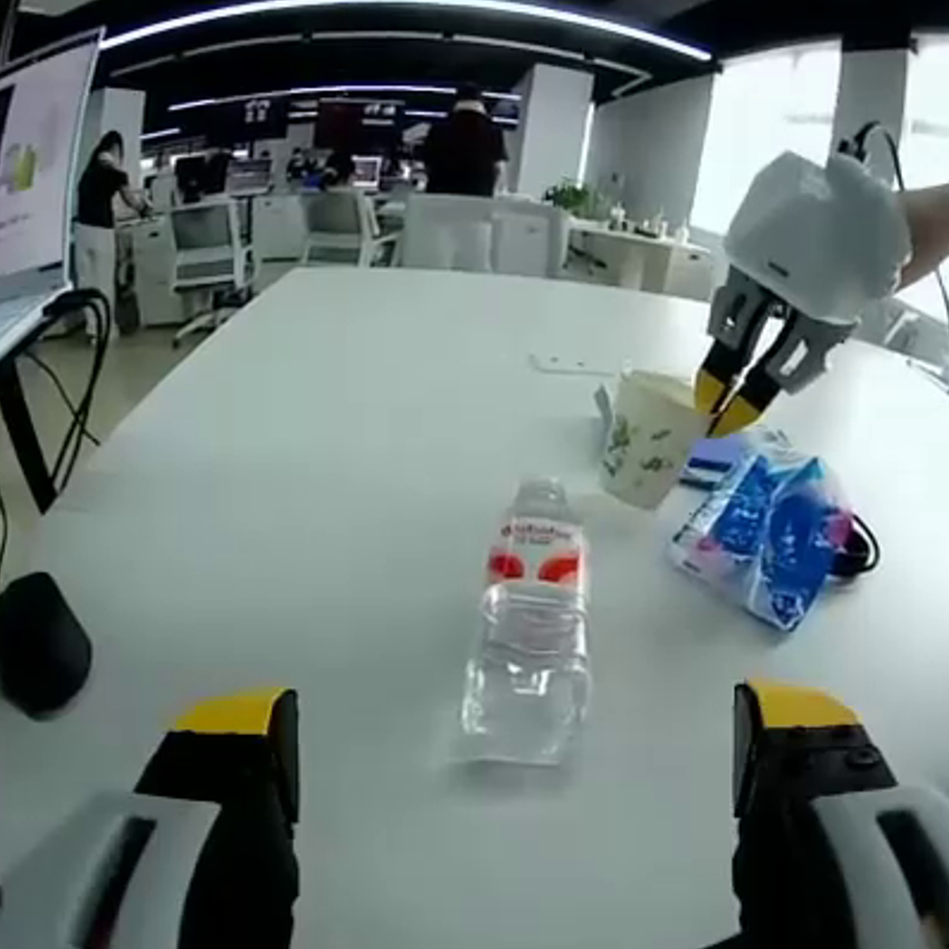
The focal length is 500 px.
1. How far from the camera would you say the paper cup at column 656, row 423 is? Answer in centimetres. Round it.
31 cm
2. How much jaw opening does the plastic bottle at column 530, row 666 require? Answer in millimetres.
46 mm
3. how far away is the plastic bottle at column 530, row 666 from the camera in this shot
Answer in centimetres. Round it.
20 cm
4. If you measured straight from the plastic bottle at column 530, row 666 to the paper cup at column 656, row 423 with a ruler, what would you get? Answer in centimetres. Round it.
18 cm
